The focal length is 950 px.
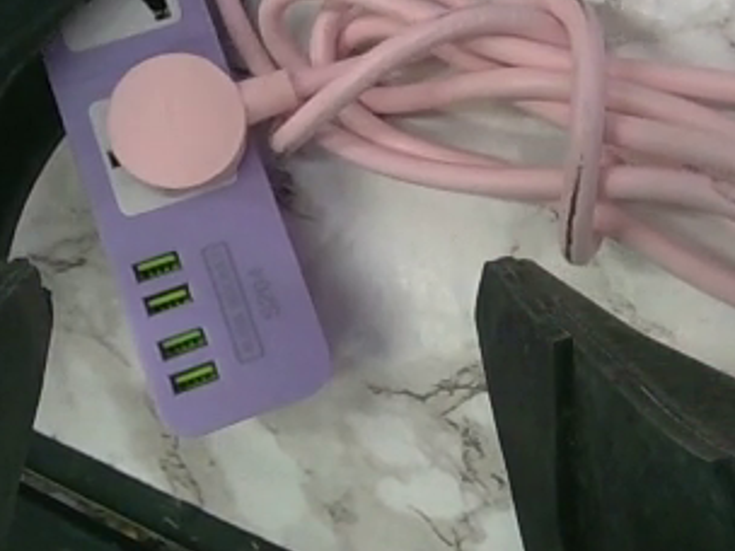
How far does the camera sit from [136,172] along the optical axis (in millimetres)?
246

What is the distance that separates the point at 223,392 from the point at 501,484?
0.261 ft

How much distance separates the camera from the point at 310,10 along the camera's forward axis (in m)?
0.273

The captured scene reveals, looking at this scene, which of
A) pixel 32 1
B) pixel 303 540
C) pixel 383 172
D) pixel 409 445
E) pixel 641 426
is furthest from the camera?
pixel 303 540

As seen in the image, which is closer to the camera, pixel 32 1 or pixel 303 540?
pixel 32 1

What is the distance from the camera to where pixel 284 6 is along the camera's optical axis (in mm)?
259

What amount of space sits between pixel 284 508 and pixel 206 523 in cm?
3.7

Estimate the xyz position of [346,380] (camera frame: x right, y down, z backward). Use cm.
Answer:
(-0.7, 3.1, -28.9)

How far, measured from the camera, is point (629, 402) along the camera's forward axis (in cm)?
9.2

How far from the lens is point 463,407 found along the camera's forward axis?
0.271m

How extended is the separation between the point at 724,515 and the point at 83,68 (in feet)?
0.730

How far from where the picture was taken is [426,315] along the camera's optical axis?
0.895ft

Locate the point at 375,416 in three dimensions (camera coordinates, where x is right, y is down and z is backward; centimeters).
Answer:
(0.2, 4.1, -28.6)

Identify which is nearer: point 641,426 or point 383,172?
point 641,426

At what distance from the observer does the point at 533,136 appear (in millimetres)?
249

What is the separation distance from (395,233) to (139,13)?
0.314 feet

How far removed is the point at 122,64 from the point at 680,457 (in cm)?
21.1

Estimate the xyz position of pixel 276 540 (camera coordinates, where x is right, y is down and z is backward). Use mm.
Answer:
(-29, 83, -312)

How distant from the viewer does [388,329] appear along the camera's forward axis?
280 millimetres

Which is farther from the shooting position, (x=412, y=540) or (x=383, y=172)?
(x=412, y=540)

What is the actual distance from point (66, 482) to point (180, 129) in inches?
7.06

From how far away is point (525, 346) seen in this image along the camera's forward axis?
12.9cm

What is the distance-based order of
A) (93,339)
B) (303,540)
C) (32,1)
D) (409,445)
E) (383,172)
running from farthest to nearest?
(93,339), (303,540), (409,445), (383,172), (32,1)
